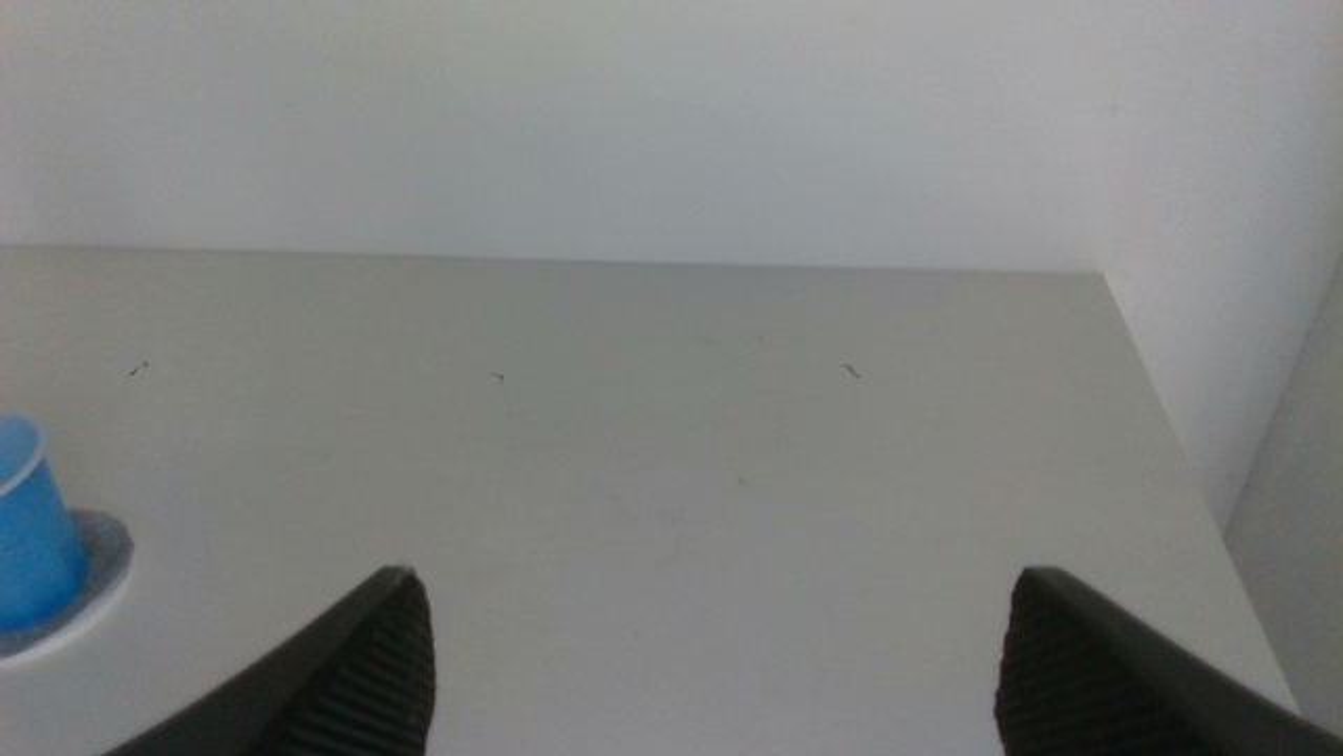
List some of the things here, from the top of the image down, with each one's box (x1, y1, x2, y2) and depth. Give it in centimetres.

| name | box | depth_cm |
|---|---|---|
| blue plastic cup | [0, 414, 86, 632] | 41.2 |
| round gray plate | [0, 510, 134, 659] | 46.2 |

